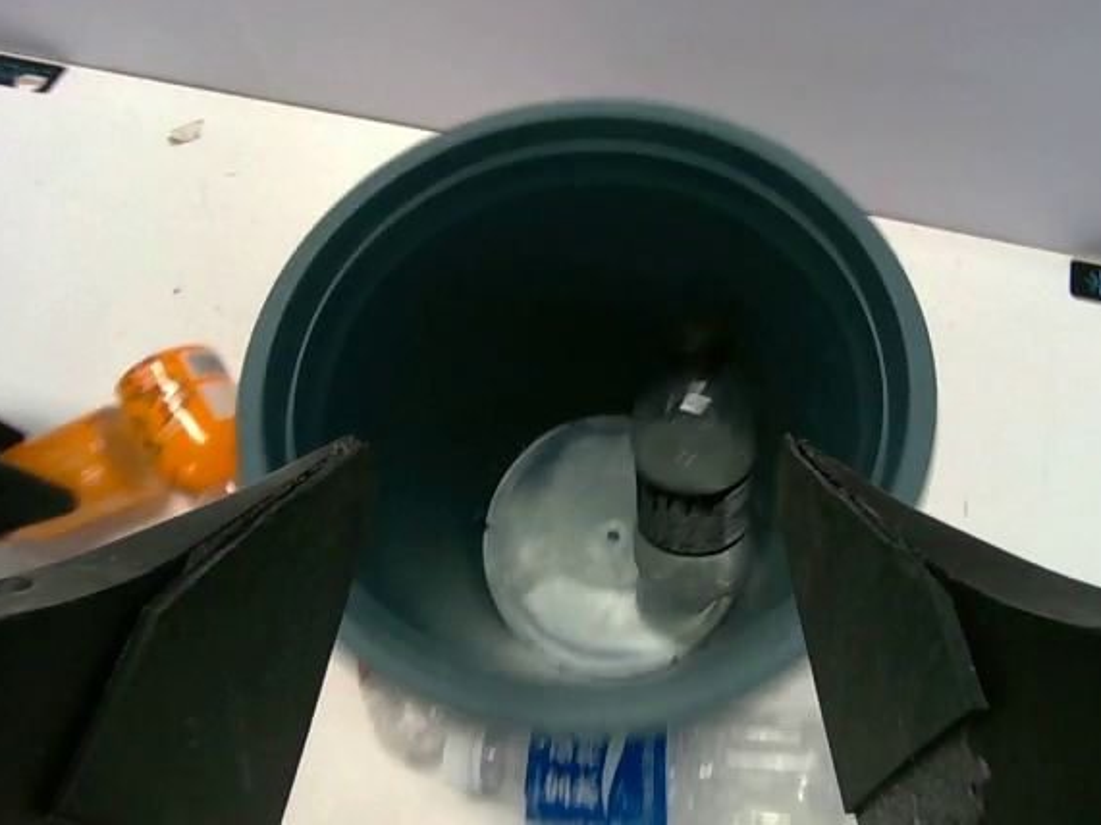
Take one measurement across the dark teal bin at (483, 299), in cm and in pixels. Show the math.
Real size ≈ 22.4 cm
Edge pixels: (385, 676), (773, 145)
Size in pixels = sqrt((773 - 385)^2 + (676 - 145)^2) = 658 px
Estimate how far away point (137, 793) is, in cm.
7.8
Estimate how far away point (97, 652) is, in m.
0.07
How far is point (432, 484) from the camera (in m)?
0.39
